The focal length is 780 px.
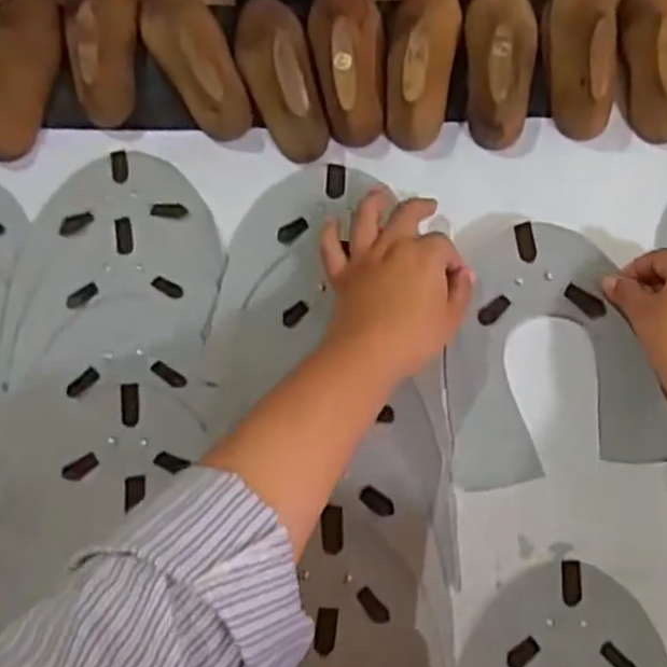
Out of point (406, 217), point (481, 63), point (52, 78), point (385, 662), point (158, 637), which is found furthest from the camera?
point (52, 78)

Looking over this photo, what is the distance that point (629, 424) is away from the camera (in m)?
0.473

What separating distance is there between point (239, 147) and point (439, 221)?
6.10 inches

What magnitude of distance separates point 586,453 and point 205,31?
1.253ft

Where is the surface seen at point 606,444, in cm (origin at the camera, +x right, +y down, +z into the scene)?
(17.0, 6.9, 46.9)

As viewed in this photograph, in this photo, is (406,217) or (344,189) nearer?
(406,217)

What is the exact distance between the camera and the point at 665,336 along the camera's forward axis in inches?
16.69

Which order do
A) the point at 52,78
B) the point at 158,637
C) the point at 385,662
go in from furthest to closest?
1. the point at 52,78
2. the point at 385,662
3. the point at 158,637

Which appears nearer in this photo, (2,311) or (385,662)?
(385,662)

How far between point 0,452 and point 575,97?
0.443m

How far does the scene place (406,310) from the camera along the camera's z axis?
1.478 feet

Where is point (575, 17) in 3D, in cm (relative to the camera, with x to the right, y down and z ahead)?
(17.0, -22.0, 54.2)

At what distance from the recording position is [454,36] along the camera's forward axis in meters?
0.567

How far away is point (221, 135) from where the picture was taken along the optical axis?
575 millimetres

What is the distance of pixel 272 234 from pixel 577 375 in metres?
0.226

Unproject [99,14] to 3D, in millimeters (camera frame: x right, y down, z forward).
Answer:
(-156, -216, 565)

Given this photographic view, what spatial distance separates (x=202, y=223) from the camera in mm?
555

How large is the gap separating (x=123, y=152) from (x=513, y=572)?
39.3 centimetres

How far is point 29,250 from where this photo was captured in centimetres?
55.8

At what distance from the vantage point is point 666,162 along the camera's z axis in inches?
21.01

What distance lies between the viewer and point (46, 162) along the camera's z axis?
591mm

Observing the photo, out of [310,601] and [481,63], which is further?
[481,63]

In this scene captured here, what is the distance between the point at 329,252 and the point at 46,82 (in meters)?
0.262
